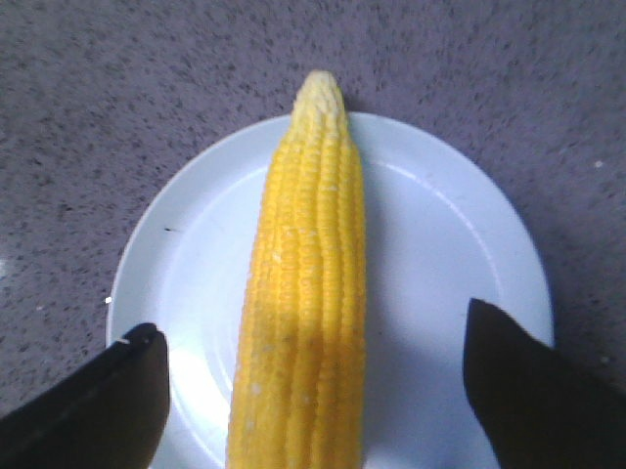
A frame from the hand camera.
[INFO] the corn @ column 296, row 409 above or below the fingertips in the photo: Below
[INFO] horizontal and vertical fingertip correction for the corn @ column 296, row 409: Left 0 in, down 2 in
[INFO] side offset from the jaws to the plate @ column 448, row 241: Right 2 in
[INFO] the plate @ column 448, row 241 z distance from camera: 8 in
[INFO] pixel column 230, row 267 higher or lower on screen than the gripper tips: Higher
